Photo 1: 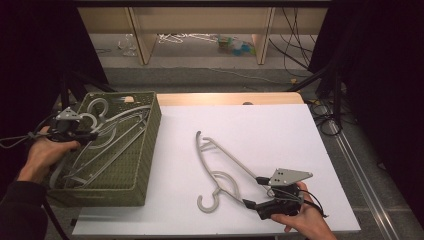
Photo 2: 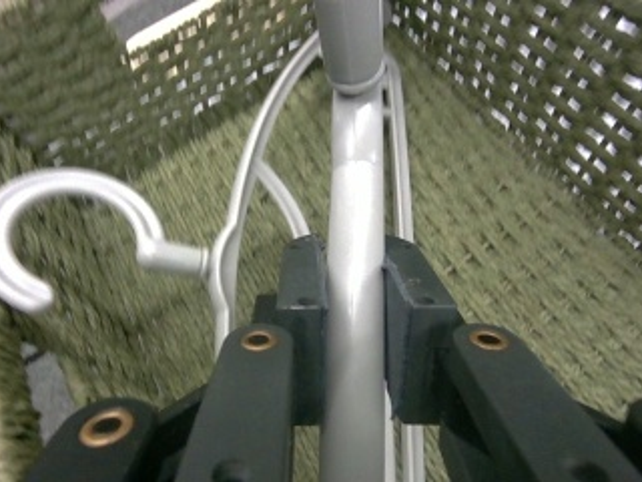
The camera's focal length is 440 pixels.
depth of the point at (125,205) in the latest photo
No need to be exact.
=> roughly 17 cm
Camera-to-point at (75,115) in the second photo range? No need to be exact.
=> roughly 24 cm
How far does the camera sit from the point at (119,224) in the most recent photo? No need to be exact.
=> roughly 27 cm
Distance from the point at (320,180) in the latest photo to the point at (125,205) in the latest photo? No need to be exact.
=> roughly 12 cm
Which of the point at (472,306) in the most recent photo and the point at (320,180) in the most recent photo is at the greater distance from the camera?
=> the point at (320,180) in the most recent photo
